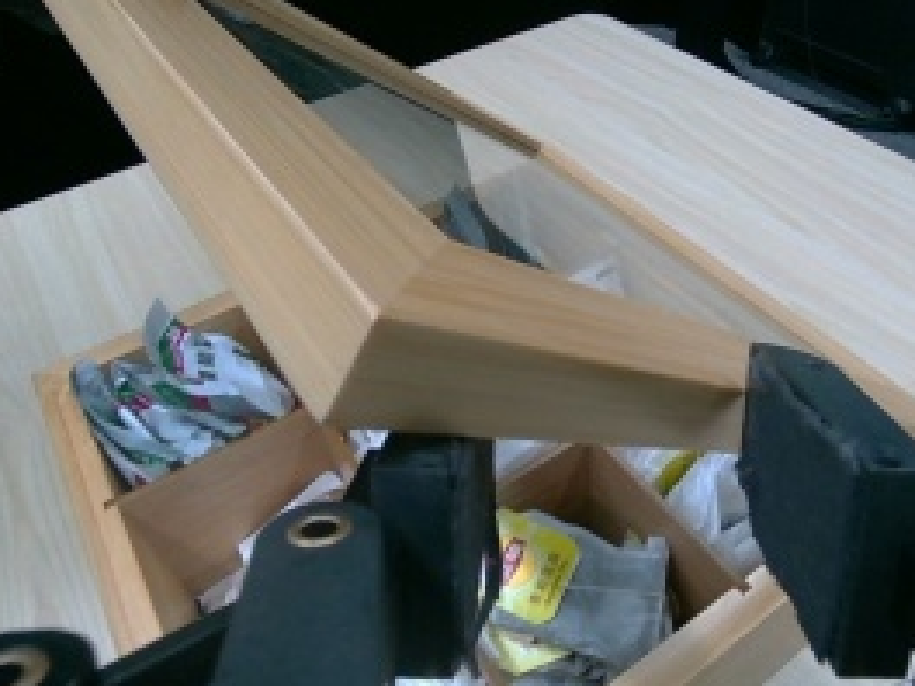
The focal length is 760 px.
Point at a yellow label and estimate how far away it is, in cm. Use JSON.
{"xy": [542, 552], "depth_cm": 23.2}
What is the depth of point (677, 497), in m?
0.239
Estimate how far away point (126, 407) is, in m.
0.273
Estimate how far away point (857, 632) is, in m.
0.074
